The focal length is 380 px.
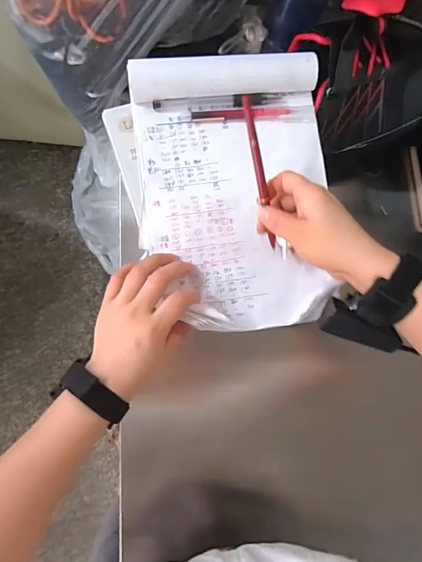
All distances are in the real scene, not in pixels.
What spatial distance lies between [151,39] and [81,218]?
0.413 m

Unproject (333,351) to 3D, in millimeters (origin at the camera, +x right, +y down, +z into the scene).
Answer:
(229, 132, 710)

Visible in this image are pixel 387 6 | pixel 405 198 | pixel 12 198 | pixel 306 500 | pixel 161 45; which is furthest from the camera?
pixel 12 198

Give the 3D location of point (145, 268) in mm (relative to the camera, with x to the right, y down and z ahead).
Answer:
(-60, -11, 349)

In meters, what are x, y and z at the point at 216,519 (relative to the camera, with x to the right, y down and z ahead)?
(0.008, 0.321, 0.513)

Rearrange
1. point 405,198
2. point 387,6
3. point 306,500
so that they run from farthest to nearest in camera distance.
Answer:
1. point 306,500
2. point 405,198
3. point 387,6

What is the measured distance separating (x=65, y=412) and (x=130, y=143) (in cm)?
27.0

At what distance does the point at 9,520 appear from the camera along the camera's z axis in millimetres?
298

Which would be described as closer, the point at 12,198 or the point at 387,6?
the point at 387,6

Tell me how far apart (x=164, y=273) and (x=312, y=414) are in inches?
18.72

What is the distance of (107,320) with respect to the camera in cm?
34.8

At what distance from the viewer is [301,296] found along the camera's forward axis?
1.256 ft

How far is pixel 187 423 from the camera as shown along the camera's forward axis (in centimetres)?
67.0

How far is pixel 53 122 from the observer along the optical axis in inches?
44.43

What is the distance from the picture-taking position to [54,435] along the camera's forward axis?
0.329 m

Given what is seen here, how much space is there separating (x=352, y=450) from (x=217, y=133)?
0.563 metres

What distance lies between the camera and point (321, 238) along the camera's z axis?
318 mm

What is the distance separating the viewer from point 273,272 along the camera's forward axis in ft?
1.288

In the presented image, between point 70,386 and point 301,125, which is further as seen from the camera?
point 301,125

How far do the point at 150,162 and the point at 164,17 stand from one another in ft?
0.519

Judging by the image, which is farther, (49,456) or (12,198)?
(12,198)

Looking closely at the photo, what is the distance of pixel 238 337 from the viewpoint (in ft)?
2.425

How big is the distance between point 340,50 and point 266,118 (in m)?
0.103
